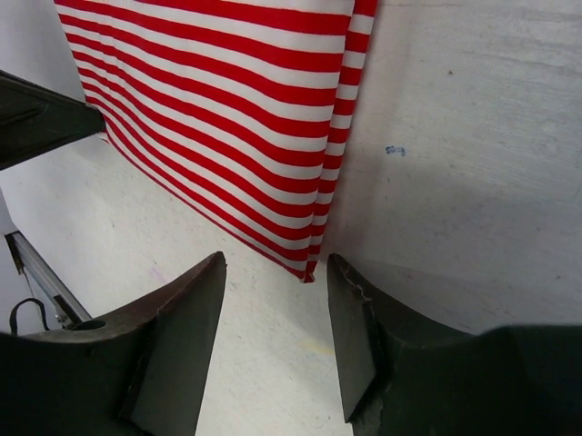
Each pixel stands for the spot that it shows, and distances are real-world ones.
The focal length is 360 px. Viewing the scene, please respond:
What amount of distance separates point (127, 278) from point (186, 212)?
15.4 cm

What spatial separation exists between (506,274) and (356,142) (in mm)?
63

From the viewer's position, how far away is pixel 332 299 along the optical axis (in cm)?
13.2

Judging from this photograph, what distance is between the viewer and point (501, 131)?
9.4 cm

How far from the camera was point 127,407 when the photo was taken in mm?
64

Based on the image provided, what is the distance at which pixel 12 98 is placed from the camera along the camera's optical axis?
0.214 meters

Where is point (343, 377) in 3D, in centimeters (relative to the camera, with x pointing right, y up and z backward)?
(1.6, -4.6, -10.6)

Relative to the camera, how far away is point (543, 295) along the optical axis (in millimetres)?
100

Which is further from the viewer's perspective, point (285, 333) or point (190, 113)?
point (285, 333)

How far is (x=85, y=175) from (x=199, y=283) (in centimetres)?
26.7

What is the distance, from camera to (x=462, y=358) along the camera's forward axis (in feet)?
0.130

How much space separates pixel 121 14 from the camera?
158mm

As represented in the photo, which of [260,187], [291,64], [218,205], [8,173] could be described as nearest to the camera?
[291,64]

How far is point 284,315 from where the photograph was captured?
0.609ft

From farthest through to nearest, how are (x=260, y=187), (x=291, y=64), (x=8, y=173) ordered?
1. (x=8, y=173)
2. (x=260, y=187)
3. (x=291, y=64)

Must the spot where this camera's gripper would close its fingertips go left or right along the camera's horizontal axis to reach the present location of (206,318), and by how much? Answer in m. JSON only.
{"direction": "left", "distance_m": 0.021}

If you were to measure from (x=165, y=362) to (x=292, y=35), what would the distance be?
9.1 centimetres

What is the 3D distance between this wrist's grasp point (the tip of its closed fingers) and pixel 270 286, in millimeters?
40

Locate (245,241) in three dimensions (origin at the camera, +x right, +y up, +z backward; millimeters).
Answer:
(-20, -8, -155)

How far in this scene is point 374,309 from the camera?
0.288 ft

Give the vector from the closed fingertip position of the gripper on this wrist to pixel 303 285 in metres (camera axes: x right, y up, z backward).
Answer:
(0.012, -0.013, -0.018)

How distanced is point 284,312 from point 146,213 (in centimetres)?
13.3

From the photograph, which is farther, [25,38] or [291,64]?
[25,38]

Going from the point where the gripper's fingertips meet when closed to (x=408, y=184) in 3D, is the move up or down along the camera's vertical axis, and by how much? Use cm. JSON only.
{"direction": "up", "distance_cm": 2.9}

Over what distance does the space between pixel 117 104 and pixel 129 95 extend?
26 mm

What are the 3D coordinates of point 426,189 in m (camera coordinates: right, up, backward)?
(0.043, 0.011, -0.113)

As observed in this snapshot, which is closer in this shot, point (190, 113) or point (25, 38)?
point (190, 113)
